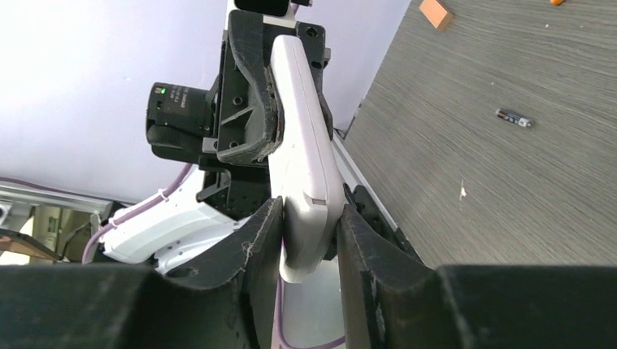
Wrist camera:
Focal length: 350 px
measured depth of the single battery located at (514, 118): 345 mm.
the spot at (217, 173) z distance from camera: 372 mm.
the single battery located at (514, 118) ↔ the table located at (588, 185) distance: 96 mm.
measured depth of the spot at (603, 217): 263 mm.
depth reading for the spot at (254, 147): 179 mm.
